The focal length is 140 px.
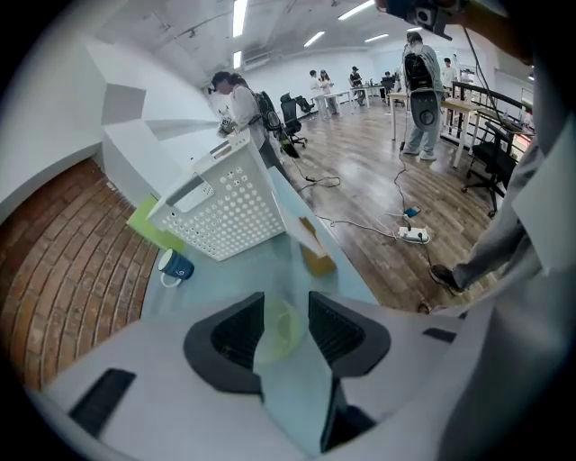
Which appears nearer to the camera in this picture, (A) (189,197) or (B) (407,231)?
(A) (189,197)

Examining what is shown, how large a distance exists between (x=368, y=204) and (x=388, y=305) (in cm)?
89.5

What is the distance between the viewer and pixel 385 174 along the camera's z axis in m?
1.329

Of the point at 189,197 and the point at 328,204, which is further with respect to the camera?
the point at 328,204

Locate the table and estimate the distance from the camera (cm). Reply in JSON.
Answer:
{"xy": [226, 271], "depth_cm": 33.0}

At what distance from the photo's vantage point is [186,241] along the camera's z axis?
26.8cm

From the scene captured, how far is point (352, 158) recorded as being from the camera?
175.3 centimetres

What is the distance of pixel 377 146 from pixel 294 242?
2.416 m

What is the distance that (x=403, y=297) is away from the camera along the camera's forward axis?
657 millimetres

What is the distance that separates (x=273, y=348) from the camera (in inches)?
7.21

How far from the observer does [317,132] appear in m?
3.040

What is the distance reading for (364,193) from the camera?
4.225ft

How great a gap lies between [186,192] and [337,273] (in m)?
0.286

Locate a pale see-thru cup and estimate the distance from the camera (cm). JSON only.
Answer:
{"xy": [281, 332], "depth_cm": 19.7}

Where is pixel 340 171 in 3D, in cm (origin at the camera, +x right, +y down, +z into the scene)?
(70.3, -76.1, 166.7)

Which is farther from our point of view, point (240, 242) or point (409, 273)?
point (409, 273)

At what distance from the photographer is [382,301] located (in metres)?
0.705

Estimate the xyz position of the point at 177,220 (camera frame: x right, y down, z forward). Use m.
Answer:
(-0.212, -0.016, 0.220)

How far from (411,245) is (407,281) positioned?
0.286 metres
